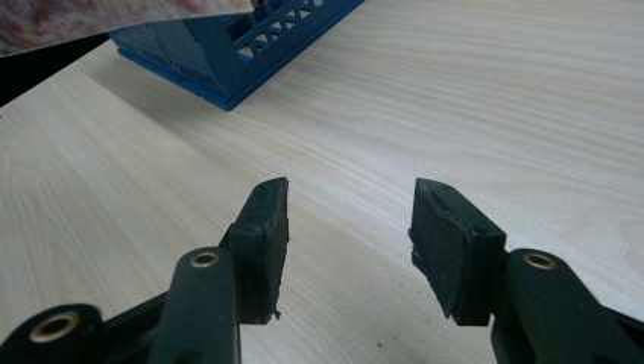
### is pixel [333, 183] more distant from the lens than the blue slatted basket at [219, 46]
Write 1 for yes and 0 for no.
0

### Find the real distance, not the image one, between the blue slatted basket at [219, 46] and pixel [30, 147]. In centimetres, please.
22.4 cm

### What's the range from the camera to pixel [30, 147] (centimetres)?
31.2 cm

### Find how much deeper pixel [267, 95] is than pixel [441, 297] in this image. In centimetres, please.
18.4 cm

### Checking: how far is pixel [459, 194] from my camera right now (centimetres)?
8.7 cm

